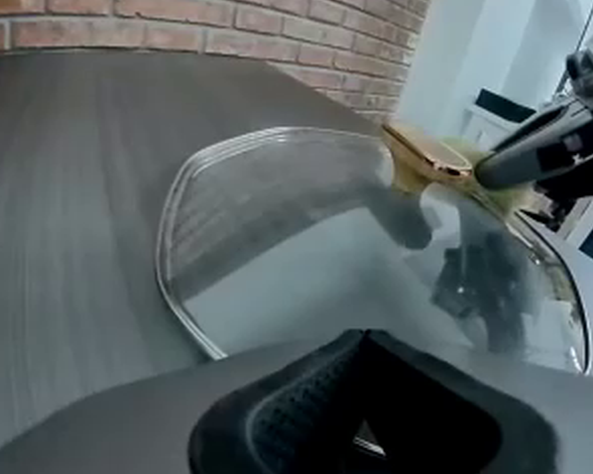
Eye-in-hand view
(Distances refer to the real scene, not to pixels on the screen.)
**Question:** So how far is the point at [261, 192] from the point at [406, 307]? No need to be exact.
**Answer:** That's roughly 127 mm.

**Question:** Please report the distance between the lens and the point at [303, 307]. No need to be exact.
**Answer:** 151 mm, roughly.

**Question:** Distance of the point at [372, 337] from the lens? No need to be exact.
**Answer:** 103 mm.

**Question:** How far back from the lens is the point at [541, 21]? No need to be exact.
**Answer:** Maybe 958 mm.

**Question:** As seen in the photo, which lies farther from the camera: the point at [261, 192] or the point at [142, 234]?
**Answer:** The point at [261, 192] is deeper.

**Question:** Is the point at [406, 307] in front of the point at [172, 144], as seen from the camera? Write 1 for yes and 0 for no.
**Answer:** 1

